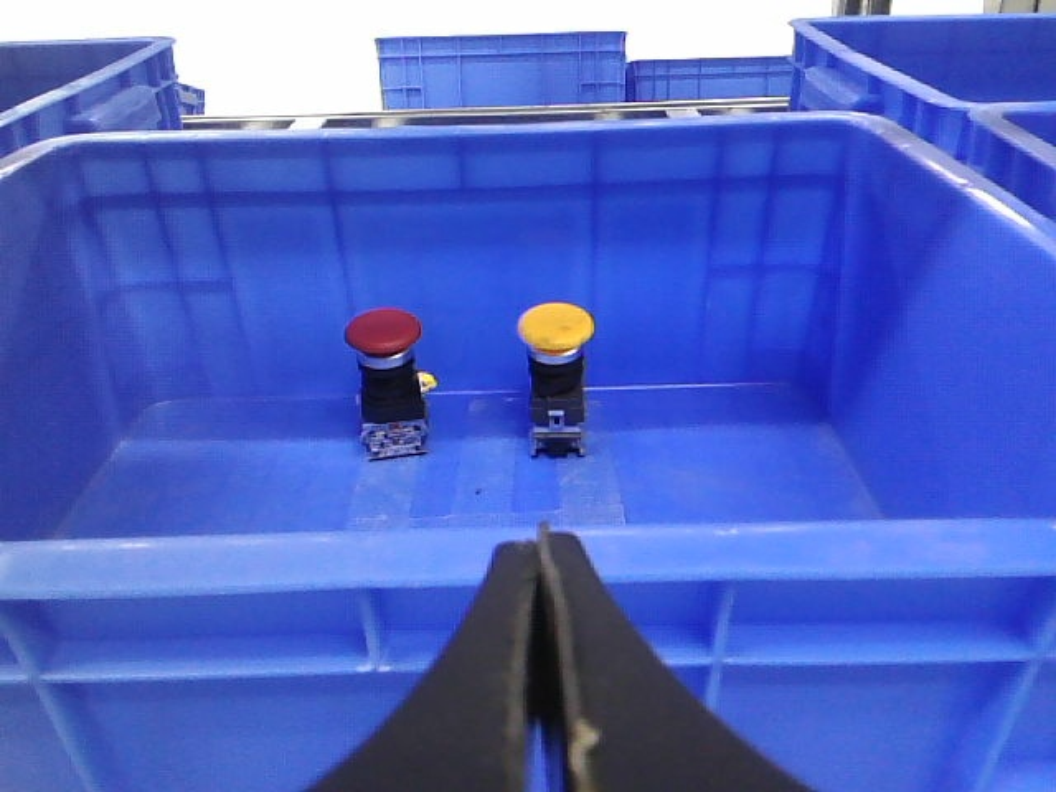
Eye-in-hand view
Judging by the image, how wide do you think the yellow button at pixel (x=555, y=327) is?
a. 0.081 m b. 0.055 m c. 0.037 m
c. 0.037 m
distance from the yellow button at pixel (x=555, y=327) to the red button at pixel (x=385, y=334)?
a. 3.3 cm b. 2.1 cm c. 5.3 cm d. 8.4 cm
d. 8.4 cm
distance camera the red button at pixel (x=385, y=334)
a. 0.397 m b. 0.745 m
a. 0.397 m
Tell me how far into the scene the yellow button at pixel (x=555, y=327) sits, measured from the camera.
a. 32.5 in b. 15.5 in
b. 15.5 in
